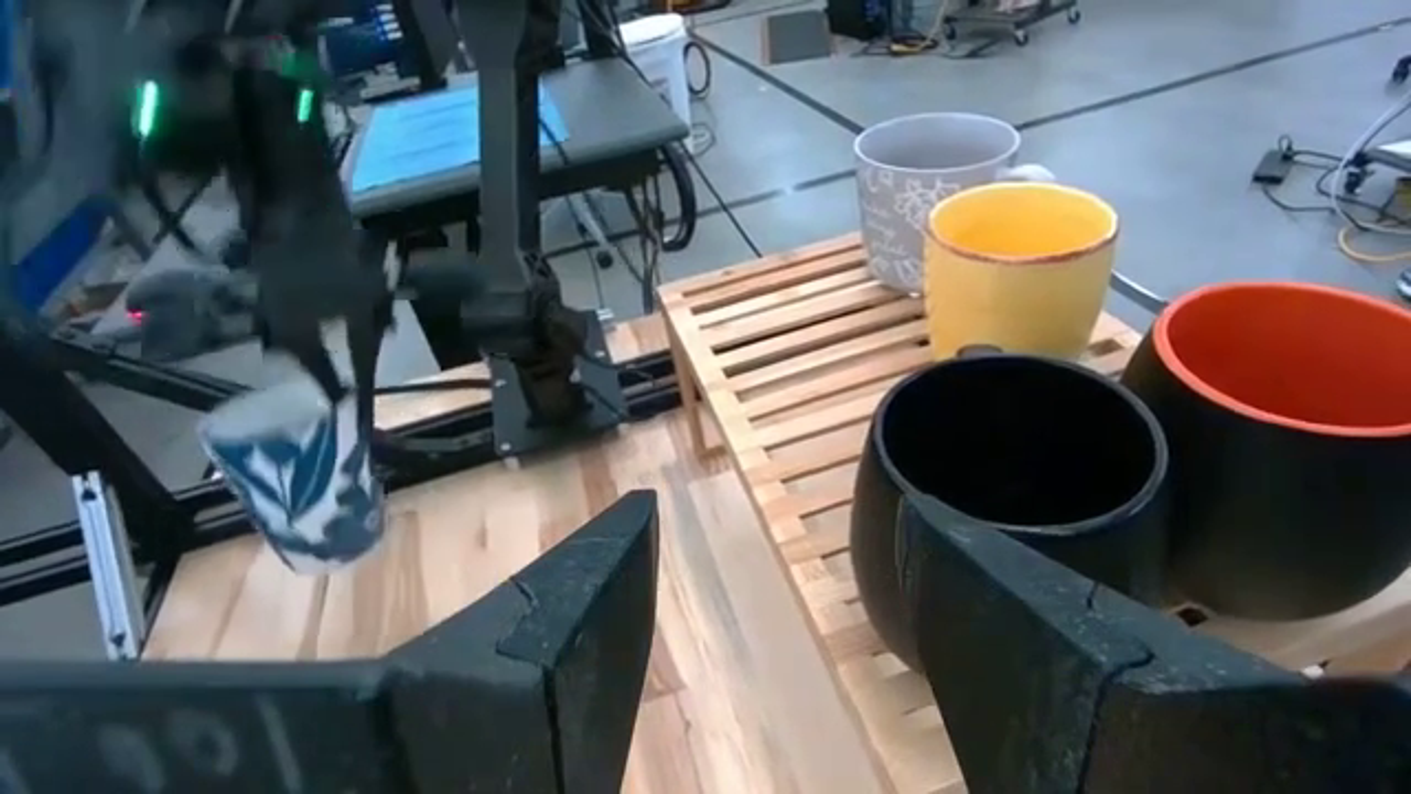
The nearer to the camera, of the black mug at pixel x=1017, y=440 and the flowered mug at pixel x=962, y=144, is the black mug.
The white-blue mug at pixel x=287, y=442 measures 8.0cm across.
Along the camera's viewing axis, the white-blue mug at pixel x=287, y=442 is 41.5cm out.
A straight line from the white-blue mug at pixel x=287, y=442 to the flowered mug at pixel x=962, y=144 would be 45.7cm long.
